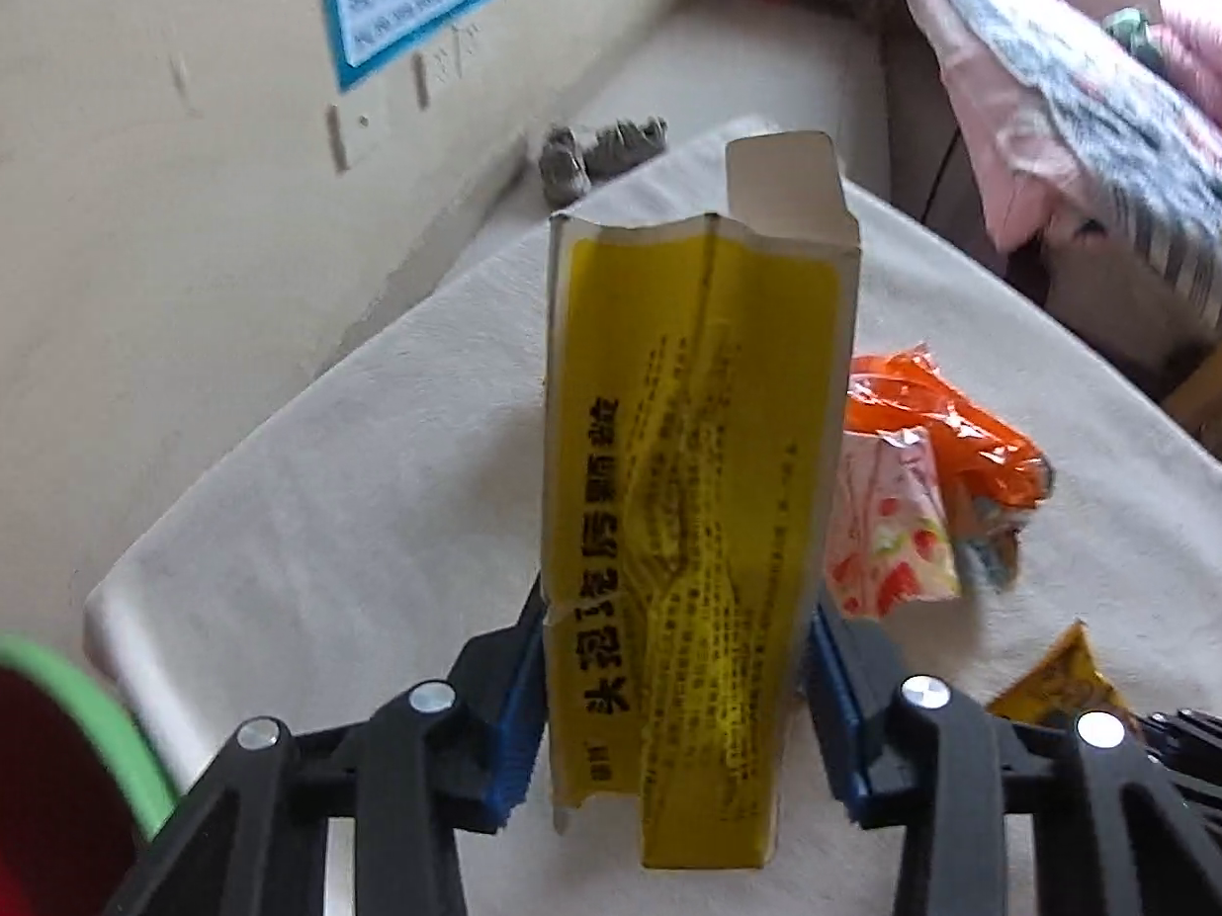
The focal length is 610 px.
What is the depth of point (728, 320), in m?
0.09
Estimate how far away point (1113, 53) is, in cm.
106.7
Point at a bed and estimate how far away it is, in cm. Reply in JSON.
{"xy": [1129, 102], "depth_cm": 74.5}
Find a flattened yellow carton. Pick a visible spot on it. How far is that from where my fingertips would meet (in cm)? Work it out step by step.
Where the fingertips would meet: pixel (679, 586), depth ≈ 13.1 cm
Flattened yellow carton: pixel (685, 479), depth ≈ 8.9 cm
Ahead = object depth − fingertip depth = 8.9 − 13.1 = -4.2 cm
Right of the fingertips ≈ 0.1 cm
Down from the fingertips ≈ -2.7 cm
Straight-line distance = √(ahead² + right² + down²) = √((-4.2)² + 0.1² + (-2.7)²) = 5.0 cm
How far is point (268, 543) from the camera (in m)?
0.22
